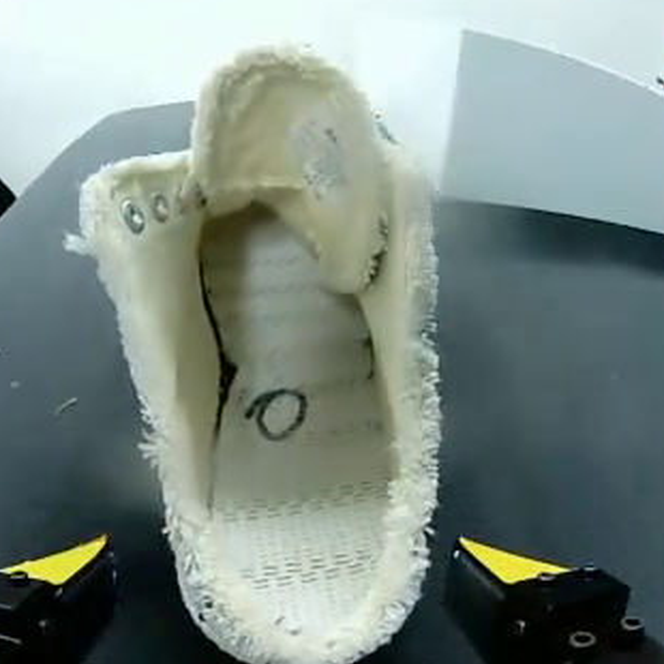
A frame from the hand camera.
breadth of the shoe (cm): 8.0
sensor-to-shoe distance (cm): 18.4
